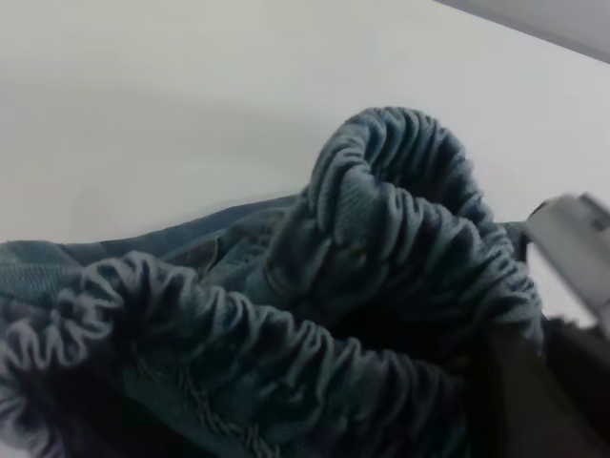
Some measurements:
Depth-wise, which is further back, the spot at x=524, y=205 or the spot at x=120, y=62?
spot at x=524, y=205
